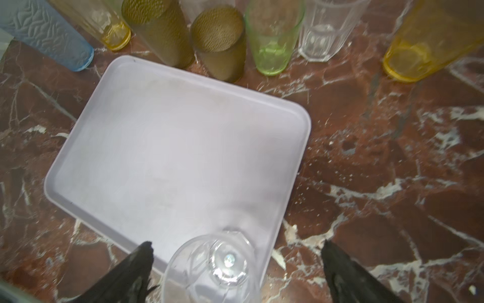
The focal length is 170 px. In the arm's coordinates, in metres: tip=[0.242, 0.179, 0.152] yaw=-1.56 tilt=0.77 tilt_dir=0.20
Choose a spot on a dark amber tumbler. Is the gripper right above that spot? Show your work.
Dark amber tumbler: pixel (217, 32)
Spot straight below the gripper: (255, 225)
Gap right in the image: about -0.045 m
Gap up in the image: about 0.251 m
Image right, in the arm's axes = (cos(yaw), sin(yaw)) = (cos(-1.56), sin(-1.56)) = (0.011, -1.000)
Image up, in the arm's axes = (-sin(yaw), cos(yaw)) = (1.000, 0.011)
Move = gap right * image right + gap up * image up = -0.045 * (0.011, -1.000) + 0.251 * (1.000, 0.011) = (0.251, 0.048) m
New position = tip + move = (0.242, 0.179) + (0.251, 0.048) = (0.493, 0.227) m
Length of the move = sqrt(0.251^2 + 0.048^2) = 0.256 m
Lined up (within 0.02 m)? 0.256 >= 0.02, so no
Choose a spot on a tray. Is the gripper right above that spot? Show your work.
Tray: pixel (177, 162)
Spot straight below the gripper: (255, 225)
Gap right in the image: about -0.121 m
Gap up in the image: about 0.084 m
Image right, in the arm's axes = (cos(yaw), sin(yaw)) = (cos(-1.56), sin(-1.56)) = (0.011, -1.000)
Image up, in the arm's axes = (-sin(yaw), cos(yaw)) = (1.000, 0.011)
Move = gap right * image right + gap up * image up = -0.121 * (0.011, -1.000) + 0.084 * (1.000, 0.011) = (0.083, 0.122) m
New position = tip + move = (0.242, 0.179) + (0.083, 0.122) = (0.325, 0.301) m
Length of the move = sqrt(0.083^2 + 0.122^2) = 0.148 m
Lined up (within 0.02 m)? 0.148 >= 0.02, so no
